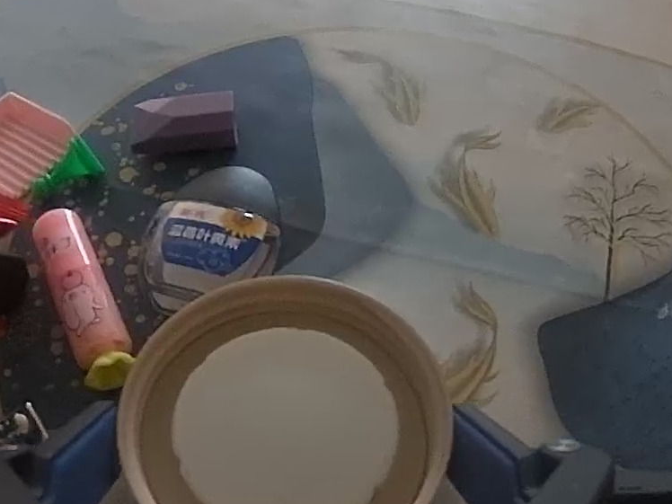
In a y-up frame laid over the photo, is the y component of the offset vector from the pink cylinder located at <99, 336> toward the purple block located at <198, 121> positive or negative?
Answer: positive
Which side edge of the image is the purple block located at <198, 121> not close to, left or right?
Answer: right
